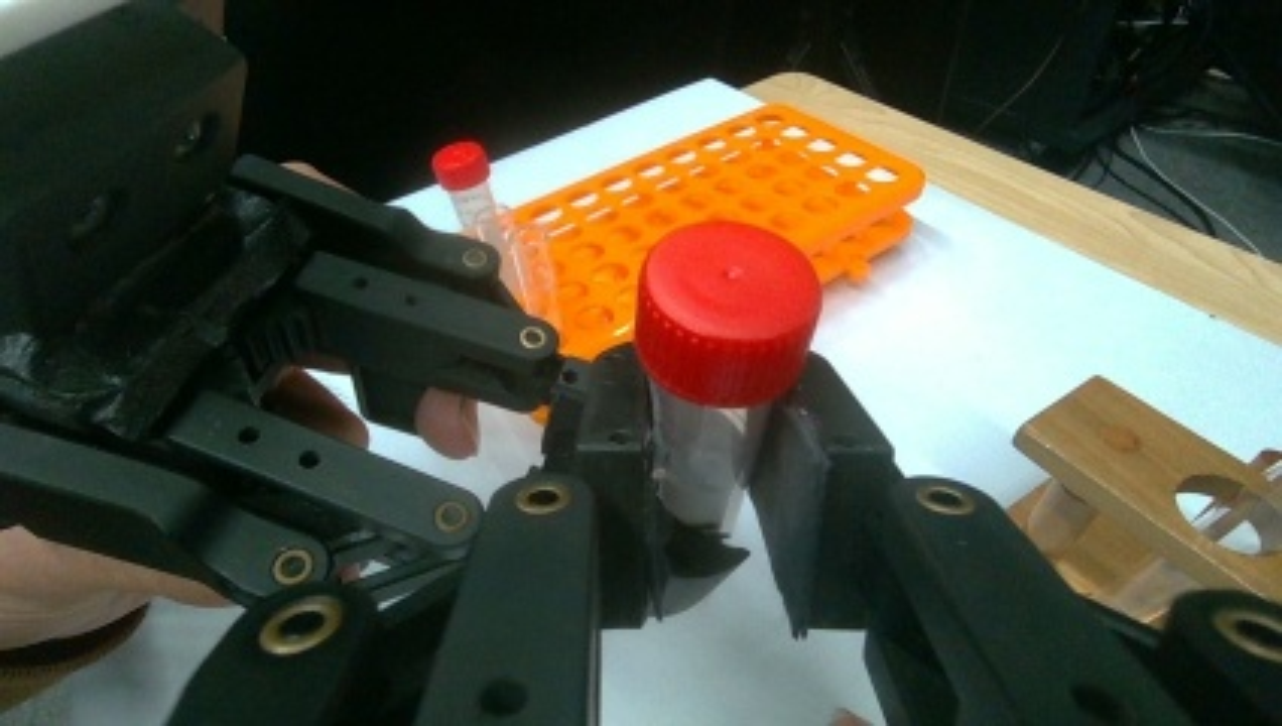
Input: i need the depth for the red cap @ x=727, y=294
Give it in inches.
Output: approx. 2.5 in
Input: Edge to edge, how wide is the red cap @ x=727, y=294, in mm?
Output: approx. 17 mm
